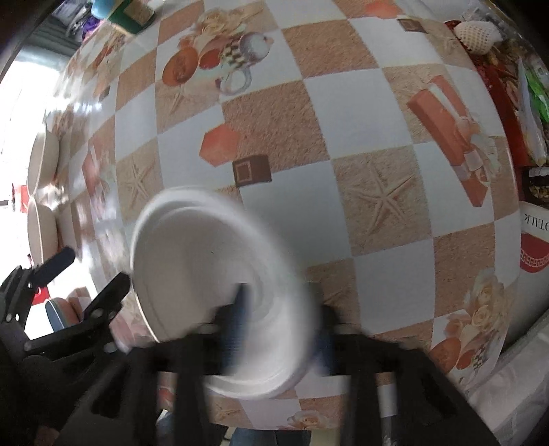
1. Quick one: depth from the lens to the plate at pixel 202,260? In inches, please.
It's about 5.3 inches away.
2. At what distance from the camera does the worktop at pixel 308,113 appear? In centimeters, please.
About 11.3 centimeters.
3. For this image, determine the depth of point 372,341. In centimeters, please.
Close to 6.9 centimeters.
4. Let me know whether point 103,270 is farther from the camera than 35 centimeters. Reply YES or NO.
NO.
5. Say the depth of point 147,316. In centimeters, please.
Its depth is about 12.8 centimeters.
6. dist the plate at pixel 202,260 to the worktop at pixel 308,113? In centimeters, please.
Around 11.6 centimeters.
